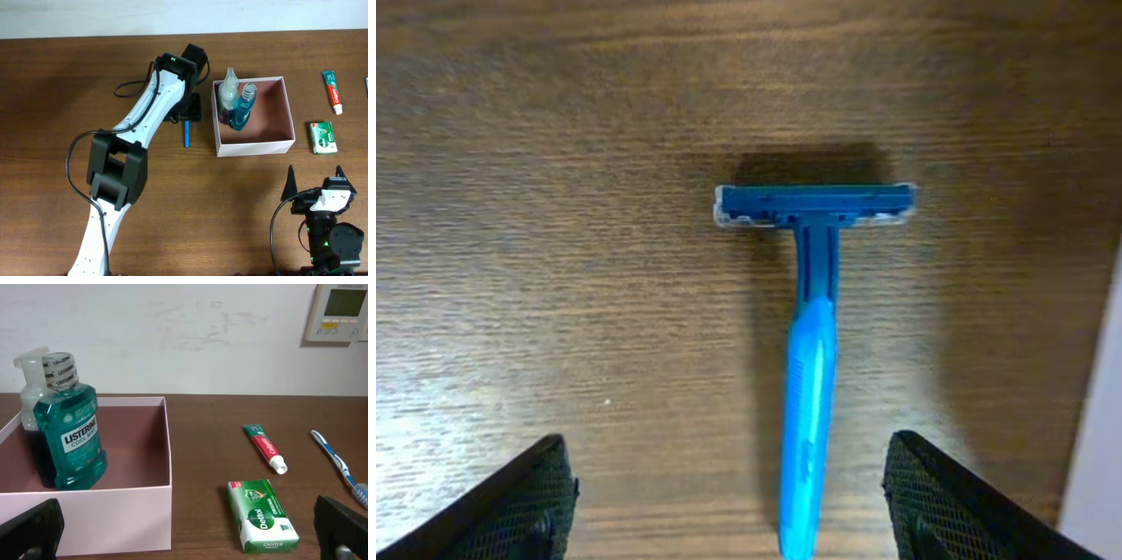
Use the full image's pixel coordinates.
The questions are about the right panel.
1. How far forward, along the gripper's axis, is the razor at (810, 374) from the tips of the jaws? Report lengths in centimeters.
~2.4 centimeters
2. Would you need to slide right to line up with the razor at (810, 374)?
yep
